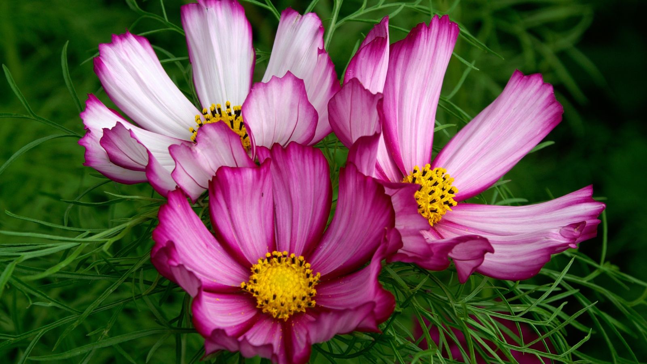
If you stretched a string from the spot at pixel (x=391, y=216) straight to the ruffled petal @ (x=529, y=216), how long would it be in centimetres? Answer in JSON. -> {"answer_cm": 5.7}
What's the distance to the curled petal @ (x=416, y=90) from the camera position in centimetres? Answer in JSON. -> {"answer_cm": 23.6}
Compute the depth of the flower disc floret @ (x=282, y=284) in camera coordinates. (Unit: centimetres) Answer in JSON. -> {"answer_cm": 20.7}
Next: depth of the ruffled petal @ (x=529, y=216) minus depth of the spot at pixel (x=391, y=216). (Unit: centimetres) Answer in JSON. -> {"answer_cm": 4.2}
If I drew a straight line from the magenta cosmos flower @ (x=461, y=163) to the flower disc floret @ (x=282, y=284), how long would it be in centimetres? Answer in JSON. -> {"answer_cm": 6.8}
